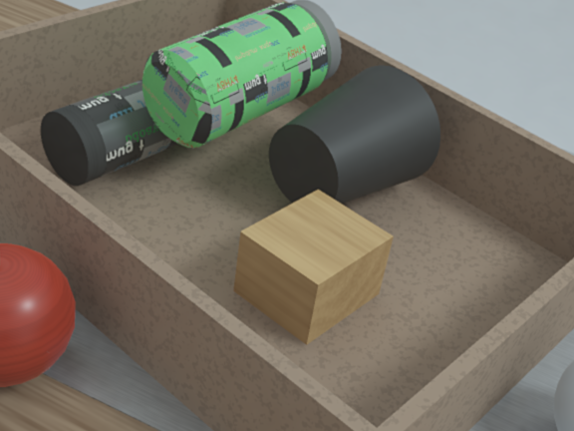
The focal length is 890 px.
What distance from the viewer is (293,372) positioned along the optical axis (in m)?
0.41

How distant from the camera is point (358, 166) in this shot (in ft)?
1.91

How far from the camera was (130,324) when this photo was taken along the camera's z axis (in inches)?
19.24

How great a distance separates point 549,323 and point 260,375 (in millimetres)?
187

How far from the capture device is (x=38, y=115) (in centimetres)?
67.4

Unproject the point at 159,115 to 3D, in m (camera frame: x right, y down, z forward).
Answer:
(-0.085, -0.067, 0.603)

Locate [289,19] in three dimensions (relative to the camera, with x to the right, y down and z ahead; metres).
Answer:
(0.002, -0.137, 0.625)

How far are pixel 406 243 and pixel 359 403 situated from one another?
0.507 ft

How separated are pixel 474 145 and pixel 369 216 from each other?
0.09m

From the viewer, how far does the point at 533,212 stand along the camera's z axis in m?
0.63

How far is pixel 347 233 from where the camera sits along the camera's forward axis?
0.54 metres

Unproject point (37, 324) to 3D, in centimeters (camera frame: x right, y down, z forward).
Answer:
(-12.3, 5.4, 44.1)

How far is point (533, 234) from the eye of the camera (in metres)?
0.64

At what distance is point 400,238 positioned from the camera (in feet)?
2.04

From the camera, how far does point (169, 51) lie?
575mm
